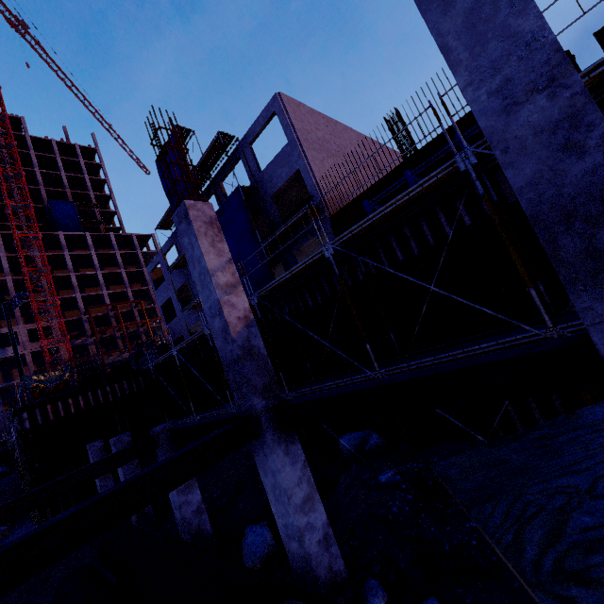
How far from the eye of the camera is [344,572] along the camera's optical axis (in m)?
5.13

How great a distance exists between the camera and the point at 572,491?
97 centimetres

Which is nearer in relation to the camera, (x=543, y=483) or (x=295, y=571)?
(x=543, y=483)

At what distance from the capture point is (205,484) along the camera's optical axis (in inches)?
541

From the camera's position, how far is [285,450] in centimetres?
522

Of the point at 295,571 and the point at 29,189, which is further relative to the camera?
the point at 29,189

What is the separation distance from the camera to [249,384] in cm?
522

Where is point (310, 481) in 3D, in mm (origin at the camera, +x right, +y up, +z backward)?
(141, -3167, -5320)

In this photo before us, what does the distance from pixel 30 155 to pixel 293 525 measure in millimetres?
81857

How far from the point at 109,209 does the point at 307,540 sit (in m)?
76.9

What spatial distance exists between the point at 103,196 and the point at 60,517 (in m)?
79.1

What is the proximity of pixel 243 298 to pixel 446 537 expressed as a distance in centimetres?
582

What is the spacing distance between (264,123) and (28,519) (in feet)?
112

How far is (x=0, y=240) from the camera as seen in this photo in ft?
156

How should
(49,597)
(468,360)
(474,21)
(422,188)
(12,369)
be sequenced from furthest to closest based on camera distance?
(12,369) > (49,597) > (422,188) > (468,360) > (474,21)

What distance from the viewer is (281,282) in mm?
11531

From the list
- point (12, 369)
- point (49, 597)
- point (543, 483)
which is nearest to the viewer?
point (543, 483)

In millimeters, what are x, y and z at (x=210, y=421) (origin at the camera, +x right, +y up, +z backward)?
(-1998, -2619, -6625)

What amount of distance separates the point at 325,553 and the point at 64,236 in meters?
67.9

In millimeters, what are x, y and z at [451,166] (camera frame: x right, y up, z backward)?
(3196, 2894, -6453)

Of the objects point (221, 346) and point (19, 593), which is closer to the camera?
point (221, 346)

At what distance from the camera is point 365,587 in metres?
4.97

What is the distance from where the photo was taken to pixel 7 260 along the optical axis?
48562mm
